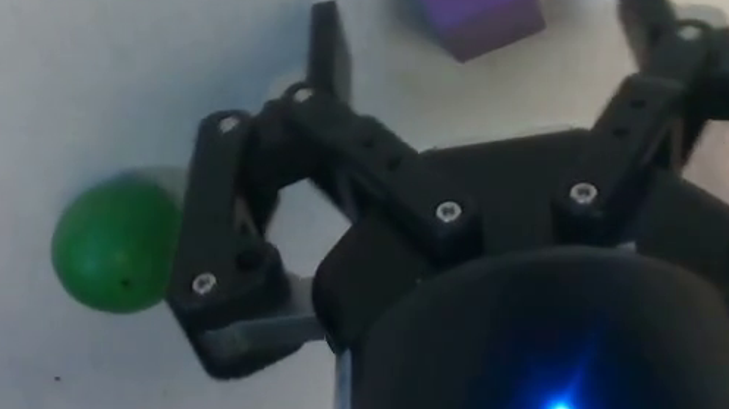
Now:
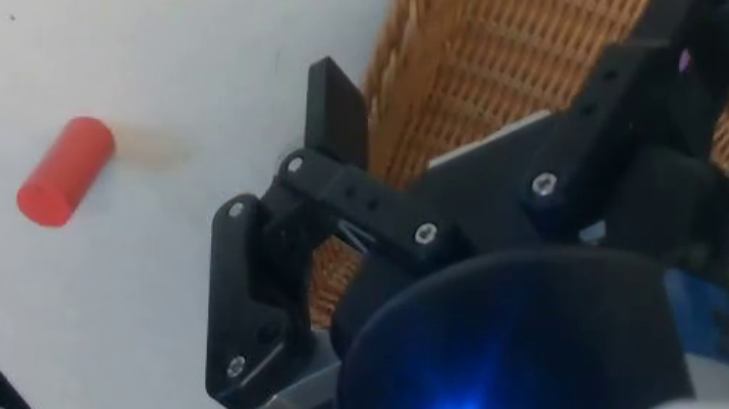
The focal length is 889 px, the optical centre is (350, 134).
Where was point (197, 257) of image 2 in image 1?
out of view
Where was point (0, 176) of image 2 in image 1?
out of view
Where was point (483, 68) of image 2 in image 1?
out of view
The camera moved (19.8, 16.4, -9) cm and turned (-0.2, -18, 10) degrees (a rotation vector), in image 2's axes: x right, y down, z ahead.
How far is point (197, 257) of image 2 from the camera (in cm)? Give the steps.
Same point in image 1: out of view, so can't triangulate
Estimated depth ≈ 55.5 cm
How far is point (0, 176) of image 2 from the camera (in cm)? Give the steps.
Same point in image 1: out of view, so can't triangulate
Estimated depth ≈ 53.8 cm
